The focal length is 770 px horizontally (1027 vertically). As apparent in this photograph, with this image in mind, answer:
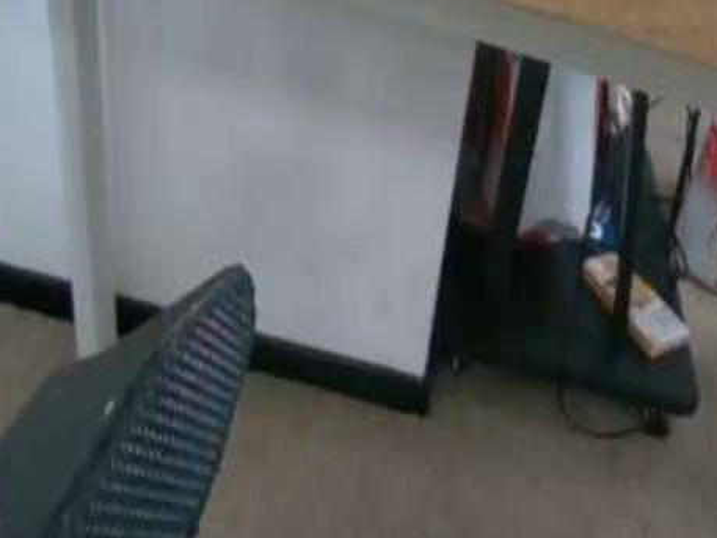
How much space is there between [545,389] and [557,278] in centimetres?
14.5

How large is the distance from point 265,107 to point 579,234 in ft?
1.765

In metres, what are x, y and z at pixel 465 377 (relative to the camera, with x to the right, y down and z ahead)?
(0.166, 0.124, 1.156)

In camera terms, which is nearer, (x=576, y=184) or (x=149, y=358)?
(x=149, y=358)

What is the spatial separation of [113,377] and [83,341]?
99.8 centimetres

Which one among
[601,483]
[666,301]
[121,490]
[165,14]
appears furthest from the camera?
[666,301]

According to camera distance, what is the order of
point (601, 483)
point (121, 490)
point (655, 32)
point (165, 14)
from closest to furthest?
point (121, 490) < point (655, 32) < point (165, 14) < point (601, 483)

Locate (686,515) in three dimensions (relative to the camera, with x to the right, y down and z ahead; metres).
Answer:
(0.460, 0.262, 1.022)

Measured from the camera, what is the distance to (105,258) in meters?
1.011

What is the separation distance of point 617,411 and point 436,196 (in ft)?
1.404

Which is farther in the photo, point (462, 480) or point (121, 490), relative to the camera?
point (462, 480)

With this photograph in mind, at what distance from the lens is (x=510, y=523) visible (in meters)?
0.986

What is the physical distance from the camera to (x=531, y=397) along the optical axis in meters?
1.146

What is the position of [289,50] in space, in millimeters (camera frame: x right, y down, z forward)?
(-75, -190, 910)

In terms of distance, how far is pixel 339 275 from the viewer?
103.2cm

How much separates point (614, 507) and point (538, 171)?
37.9cm

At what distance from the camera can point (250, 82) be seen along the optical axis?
3.073 feet

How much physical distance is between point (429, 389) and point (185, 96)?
0.435 meters

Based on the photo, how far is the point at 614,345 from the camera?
1127mm

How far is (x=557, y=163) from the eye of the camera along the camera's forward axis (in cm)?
112.7

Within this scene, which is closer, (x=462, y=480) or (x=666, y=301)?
(x=462, y=480)

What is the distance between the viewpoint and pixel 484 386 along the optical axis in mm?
1149

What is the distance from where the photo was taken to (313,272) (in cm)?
103.7
